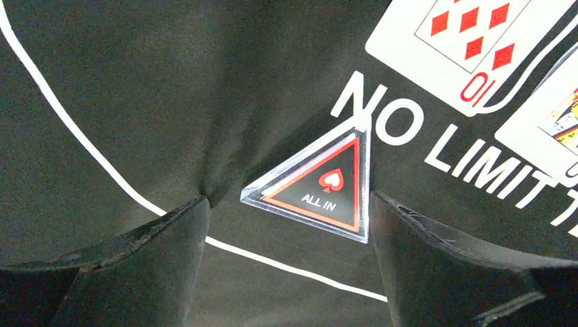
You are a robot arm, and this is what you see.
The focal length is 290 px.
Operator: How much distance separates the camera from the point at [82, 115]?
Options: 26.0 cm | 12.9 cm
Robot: 12.9 cm
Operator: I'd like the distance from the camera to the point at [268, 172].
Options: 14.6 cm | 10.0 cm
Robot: 14.6 cm
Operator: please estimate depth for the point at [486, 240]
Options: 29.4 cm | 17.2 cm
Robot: 17.2 cm
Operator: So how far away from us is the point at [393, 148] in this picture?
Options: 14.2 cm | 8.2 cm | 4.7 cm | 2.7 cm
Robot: 14.2 cm
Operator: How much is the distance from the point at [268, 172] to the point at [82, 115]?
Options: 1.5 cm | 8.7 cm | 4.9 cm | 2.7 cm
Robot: 8.7 cm
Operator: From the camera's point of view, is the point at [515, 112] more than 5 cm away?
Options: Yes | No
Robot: Yes
